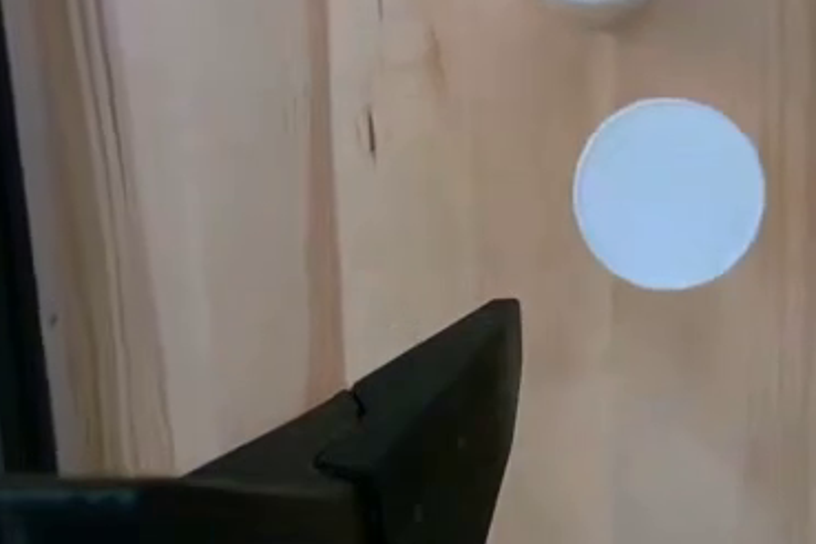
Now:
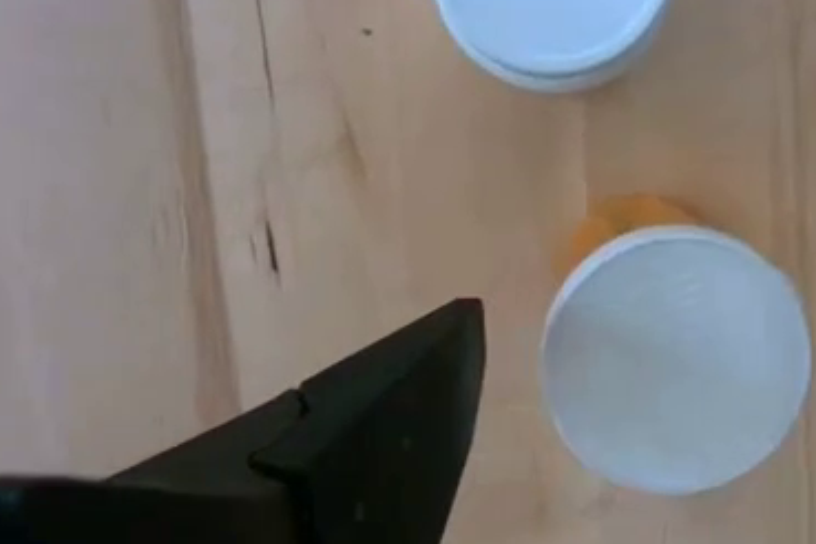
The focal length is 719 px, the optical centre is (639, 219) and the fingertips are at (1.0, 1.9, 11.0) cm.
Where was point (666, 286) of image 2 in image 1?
[664, 137]
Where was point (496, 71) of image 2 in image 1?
out of view
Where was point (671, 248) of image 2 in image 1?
[667, 112]
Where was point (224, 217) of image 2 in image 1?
[338, 109]
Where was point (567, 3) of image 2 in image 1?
out of view
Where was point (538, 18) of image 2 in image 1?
out of view
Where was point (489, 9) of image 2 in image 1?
out of view
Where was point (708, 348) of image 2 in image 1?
[691, 183]
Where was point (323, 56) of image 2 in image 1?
out of view
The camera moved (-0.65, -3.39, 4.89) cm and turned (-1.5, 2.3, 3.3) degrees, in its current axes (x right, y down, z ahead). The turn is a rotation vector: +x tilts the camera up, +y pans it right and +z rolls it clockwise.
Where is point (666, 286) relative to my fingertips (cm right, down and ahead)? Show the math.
Match in image 1: (664, 137)
Lens distortion: small
Corrected for the turn = (664, 137) rotated by (1.5, -2.3, -3.3) degrees = (630, 117)
Shift in y = 117 - 286 = -169 px
Pixels from centre = 117 - 219 = -102 px
Depth = (focal length × move down - pixels from centre × move ahead) / shift = (719 × (-3.39) - (-102) × 4.89) / (-169) = (-2437.41 - (-498.78)) / (-169) = -1938.63 / (-169) = 11.5 cm
Right of the camera = (x - centre x) × depth / focal length = (666 - 639) × 11.5 / 719 = 0.4 cm
Down from the camera = (y - centre y) × depth / focal length = (286 - 219) × 11.5 / 719 = 1.1 cm
Offset = (right, down, depth) - fingertips = (0.4, 1.1, 11.5) - (1.0, 1.9, 11.0) = (-0.6, -0.8, 0.5) cm
If I closed now, would that point be between the fingertips? maybe
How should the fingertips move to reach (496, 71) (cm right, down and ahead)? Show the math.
Match in image 1: out of view, so can't triangulate
Estimated depth ≈ 11.5 cm
Right of the camera = (x - centre x) × depth / focal length = (496 - 639) × 11.5 / 719 = -2.3 cm
Down from the camera = (y - centre y) × depth / focal length = (71 - 219) × 11.5 / 719 = -2.4 cm
Offset = (right, down, depth) - fingertips = (-2.3, -2.4, 11.5) - (1.0, 1.9, 11.0) = (-3.3, -4.3, 0.5) cm
If I closed now, would that point be between the fingertips? no
